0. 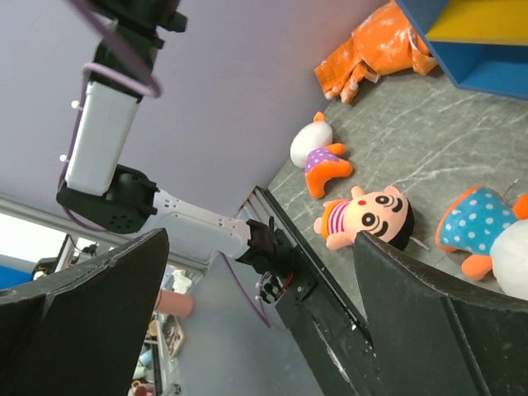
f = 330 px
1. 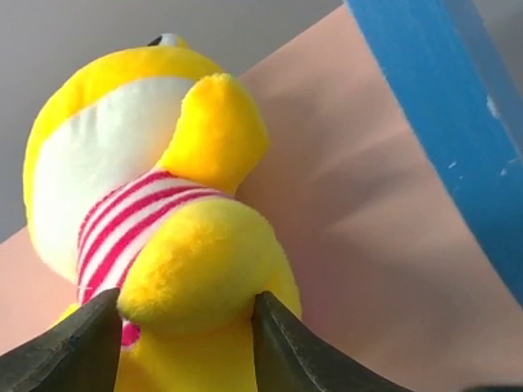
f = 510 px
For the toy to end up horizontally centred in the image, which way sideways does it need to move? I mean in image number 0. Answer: left
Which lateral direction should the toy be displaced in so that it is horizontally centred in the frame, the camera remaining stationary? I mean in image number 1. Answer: right
